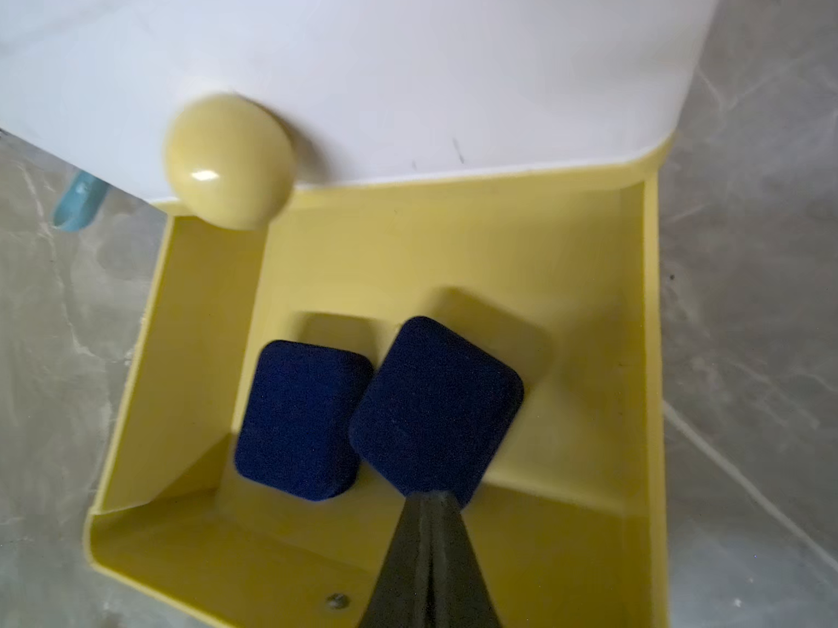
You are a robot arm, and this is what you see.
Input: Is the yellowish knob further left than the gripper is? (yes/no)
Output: yes
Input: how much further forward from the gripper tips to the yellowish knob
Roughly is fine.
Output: Something like 0.02 m.
